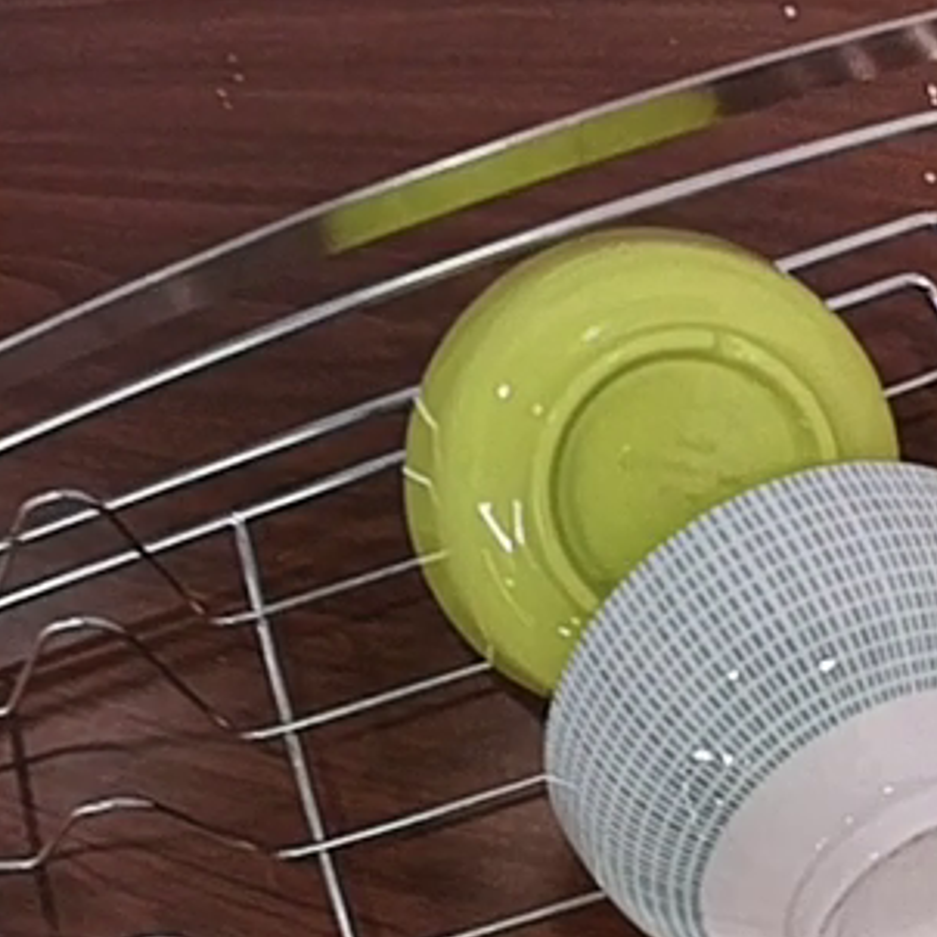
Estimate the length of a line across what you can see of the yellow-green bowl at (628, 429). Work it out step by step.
Physical size ≈ 9.5 cm
Edge pixels: (420, 558), (809, 290)
Apparent size = √((809 − 420)² + (558 − 290)²) = 472 px
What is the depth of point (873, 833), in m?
0.148
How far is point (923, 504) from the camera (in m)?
0.167
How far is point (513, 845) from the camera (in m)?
0.252
